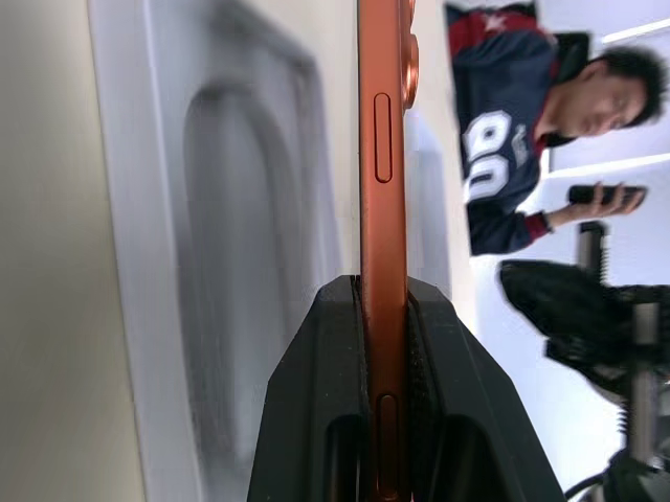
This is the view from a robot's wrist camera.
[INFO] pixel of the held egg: Not in view.
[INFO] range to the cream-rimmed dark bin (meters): Cream-rimmed dark bin not found.
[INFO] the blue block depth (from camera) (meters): Not in view.
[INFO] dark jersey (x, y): 514,146
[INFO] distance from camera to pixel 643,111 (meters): 0.924
